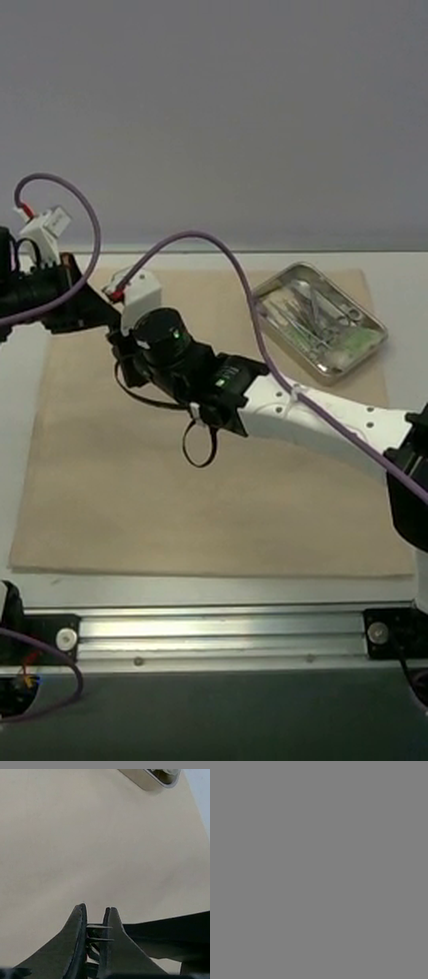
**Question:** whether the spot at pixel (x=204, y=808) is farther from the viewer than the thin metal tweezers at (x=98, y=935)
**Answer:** Yes

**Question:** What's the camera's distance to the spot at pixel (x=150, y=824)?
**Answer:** Approx. 0.515 m

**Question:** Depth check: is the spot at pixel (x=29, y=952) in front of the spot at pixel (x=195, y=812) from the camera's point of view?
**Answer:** Yes

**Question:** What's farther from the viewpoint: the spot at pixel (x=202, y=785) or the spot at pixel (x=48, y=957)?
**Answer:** The spot at pixel (x=202, y=785)

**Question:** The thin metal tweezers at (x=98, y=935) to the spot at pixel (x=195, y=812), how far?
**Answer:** Approx. 0.531 m

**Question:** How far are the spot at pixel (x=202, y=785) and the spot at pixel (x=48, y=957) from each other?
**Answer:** Approx. 0.601 m

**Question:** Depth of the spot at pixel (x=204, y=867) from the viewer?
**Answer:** Approx. 0.589 m

